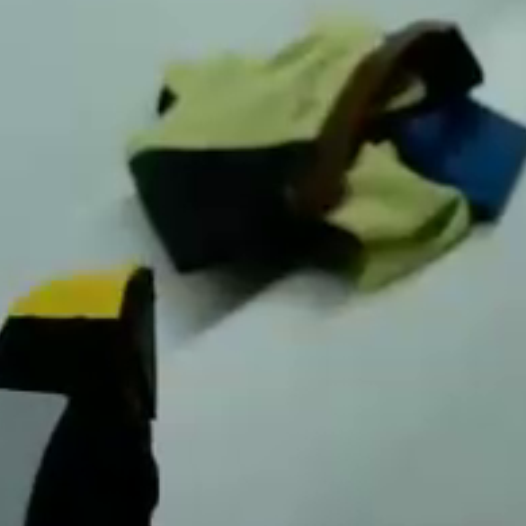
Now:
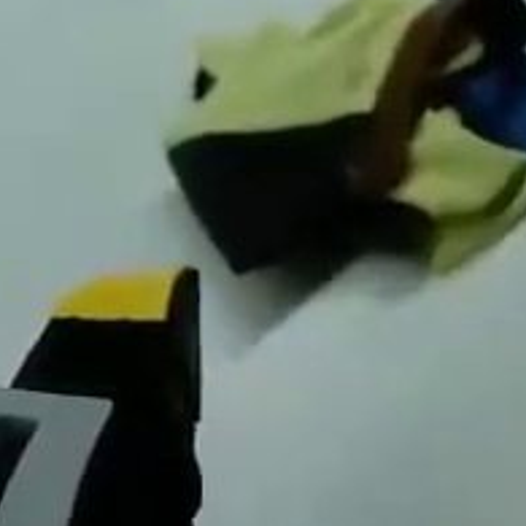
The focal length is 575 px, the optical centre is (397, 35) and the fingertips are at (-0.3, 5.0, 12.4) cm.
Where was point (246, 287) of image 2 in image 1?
[188, 288]
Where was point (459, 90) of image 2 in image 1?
[400, 127]
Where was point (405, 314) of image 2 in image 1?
[334, 326]
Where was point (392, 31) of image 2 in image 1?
[340, 68]
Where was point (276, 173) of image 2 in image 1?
[223, 189]
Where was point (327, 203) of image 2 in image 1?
[267, 220]
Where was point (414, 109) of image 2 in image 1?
[354, 141]
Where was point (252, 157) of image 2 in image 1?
[202, 173]
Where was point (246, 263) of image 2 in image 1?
[189, 266]
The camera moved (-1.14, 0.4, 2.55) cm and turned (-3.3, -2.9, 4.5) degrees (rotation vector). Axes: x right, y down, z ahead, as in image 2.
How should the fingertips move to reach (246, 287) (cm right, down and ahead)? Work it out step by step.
Same point in image 1: (188, 288)
Lens distortion: too large to triangulate
Estimated depth ≈ 22.3 cm
Right of the camera ≈ -6.5 cm
Down from the camera ≈ 10.8 cm
From the fingertips = (right, down, depth) − fingertips = (-6.5, 10.8, 22.3) − (-0.3, 5.0, 12.4) = (-6.2, 5.8, 9.9) cm
Would closing now pinch that exact spot? no
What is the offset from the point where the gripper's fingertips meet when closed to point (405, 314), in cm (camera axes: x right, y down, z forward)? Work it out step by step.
Same point in image 1: (334, 326)
Lens distortion: too large to triangulate
Estimated depth ≈ 22.5 cm
Right of the camera ≈ 0.3 cm
Down from the camera ≈ 11.9 cm
From the fingertips = (right, down, depth) − fingertips = (0.3, 11.9, 22.5) − (-0.3, 5.0, 12.4) = (0.6, 6.9, 10.1) cm
Would closing now pinch that exact spot? no
